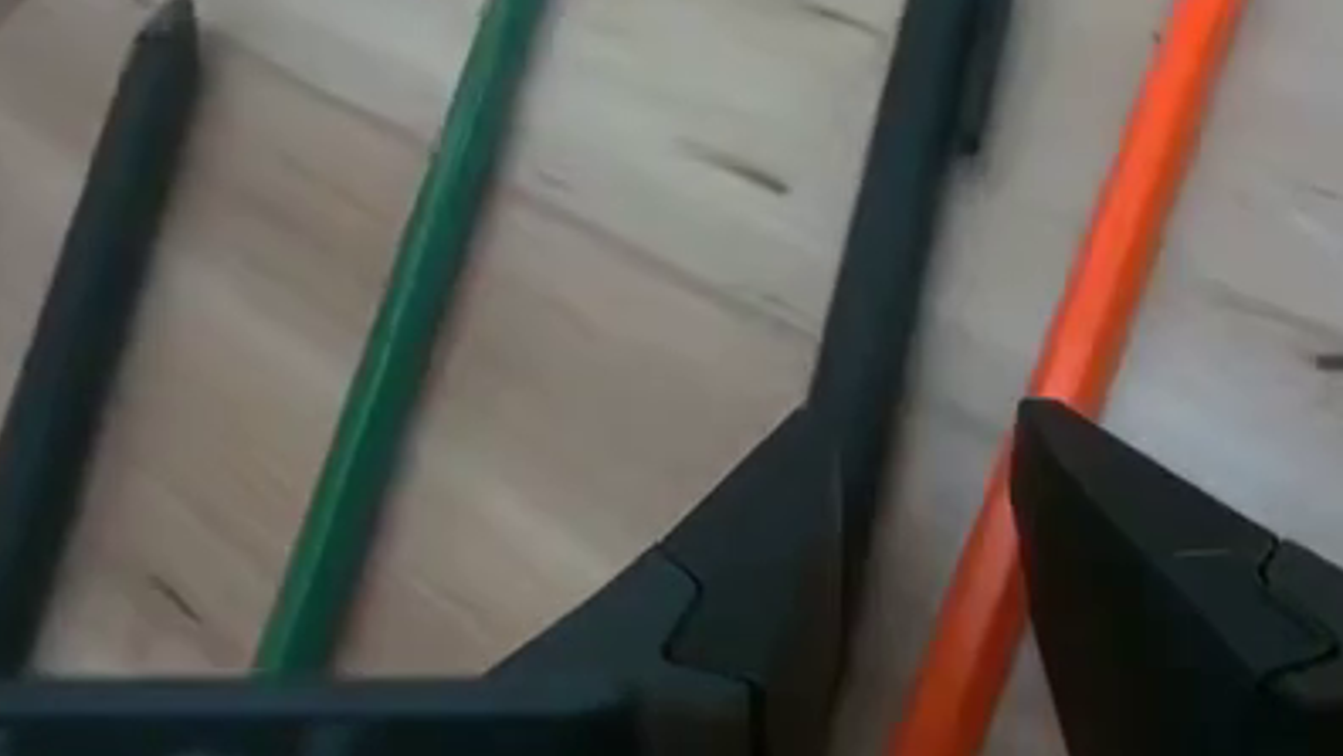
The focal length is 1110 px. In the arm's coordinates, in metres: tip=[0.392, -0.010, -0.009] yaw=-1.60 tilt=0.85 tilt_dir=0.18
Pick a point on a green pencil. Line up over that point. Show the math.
Green pencil: pixel (432, 249)
Where the gripper would land: (950, 473)
Offset right in the picture ≈ -0.068 m
Offset up in the picture ≈ 0.035 m
Picture right, in the arm's axes = (cos(yaw), sin(yaw)) = (cos(-1.60), sin(-1.60)) = (-0.029, -1.000)
Picture up, in the arm's axes = (-sin(yaw), cos(yaw)) = (1.000, -0.029)
Move = offset right × picture right + offset up × picture up = -0.068 × (-0.029, -1.000) + 0.035 × (1.000, -0.029) = (0.037, 0.067) m
Target = tip + move = (0.392, -0.010) + (0.037, 0.067) = (0.429, 0.057) m
Distance to move = √(0.037² + 0.067²) = 0.077 m
Already lined up (within 0.02 m)? 0.077 ≥ 0.02, so no
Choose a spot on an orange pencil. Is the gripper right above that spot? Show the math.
Orange pencil: pixel (1110, 249)
Where the gripper would land: (950, 473)
Offset right in the picture ≈ 0.020 m
Offset up in the picture ≈ 0.025 m
Picture right, in the arm's axes = (cos(yaw), sin(yaw)) = (cos(-1.60), sin(-1.60)) = (-0.029, -1.000)
Picture up, in the arm's axes = (-sin(yaw), cos(yaw)) = (1.000, -0.029)
Move = offset right × picture right + offset up × picture up = 0.020 × (-0.029, -1.000) + 0.025 × (1.000, -0.029) = (0.024, -0.021) m
Target = tip + move = (0.392, -0.010) + (0.024, -0.021) = (0.416, -0.031) m
Distance to move = √(0.024² + (-0.021)²) = 0.032 m
Lined up (within 0.02 m)? 0.032 ≥ 0.02, so no
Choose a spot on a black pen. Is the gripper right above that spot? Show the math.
Black pen: pixel (907, 184)
Where the gripper would land: (950, 473)
Offset right in the picture ≈ -0.003 m
Offset up in the picture ≈ 0.035 m
Picture right, in the arm's axes = (cos(yaw), sin(yaw)) = (cos(-1.60), sin(-1.60)) = (-0.029, -1.000)
Picture up, in the arm's axes = (-sin(yaw), cos(yaw)) = (1.000, -0.029)
Move = offset right × picture right + offset up × picture up = -0.003 × (-0.029, -1.000) + 0.035 × (1.000, -0.029) = (0.035, 0.002) m
Target = tip + move = (0.392, -0.010) + (0.035, 0.002) = (0.427, -0.008) m
Distance to move = √(0.035² + 0.002²) = 0.035 m
Lined up (within 0.02 m)? 0.035 ≥ 0.02, so no
